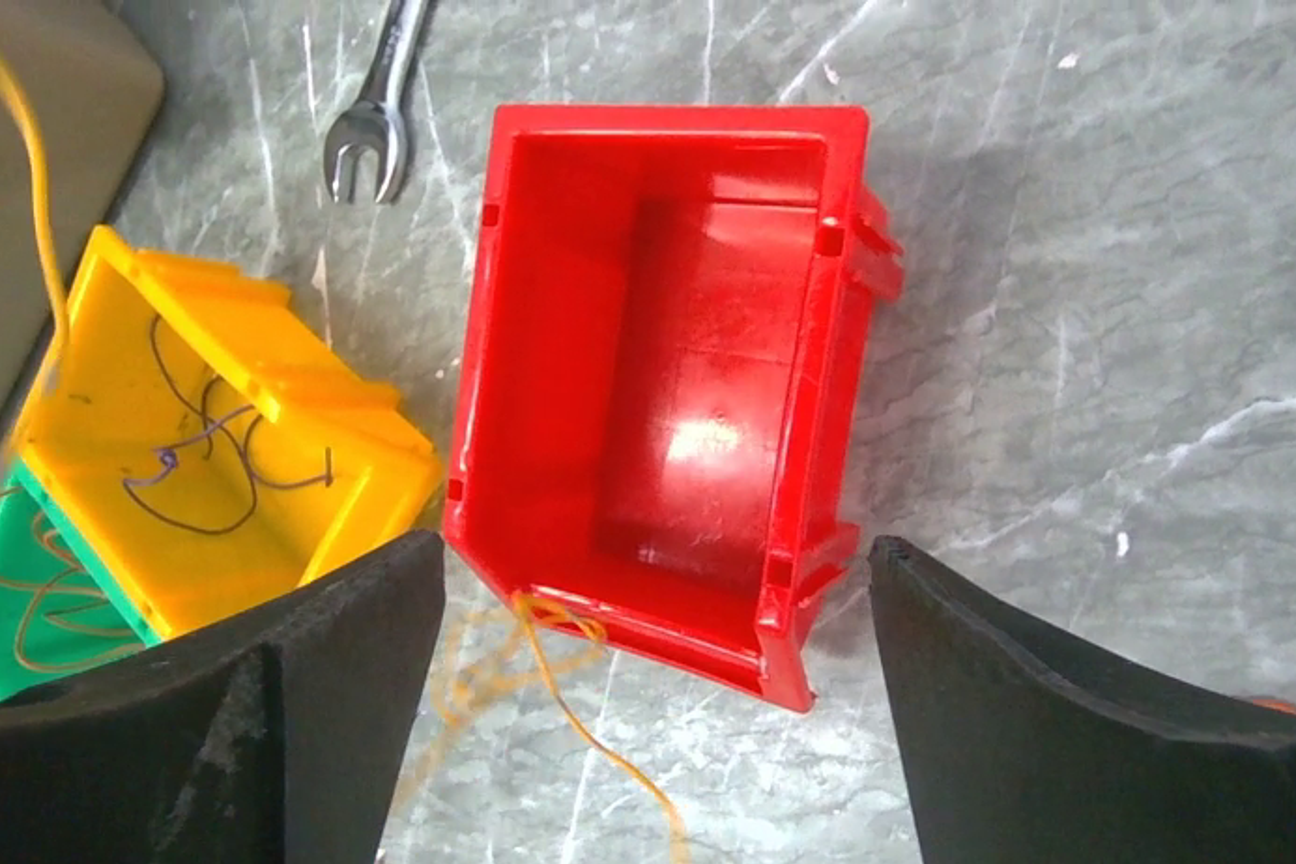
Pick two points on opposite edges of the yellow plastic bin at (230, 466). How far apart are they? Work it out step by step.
Actual span ≈ 13.9 cm
Opposite edges: (83, 557), (301, 326)
Span in the image = √((301 - 83)² + (557 - 326)²) = 318 px
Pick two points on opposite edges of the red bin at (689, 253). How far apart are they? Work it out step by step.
Actual span ≈ 17.5 cm
Opposite edges: (641, 652), (709, 107)
Span in the image = √((709 - 641)² + (652 - 107)²) = 549 px
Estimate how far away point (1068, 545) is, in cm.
26.0
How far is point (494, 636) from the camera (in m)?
0.36
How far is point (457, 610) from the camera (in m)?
0.37
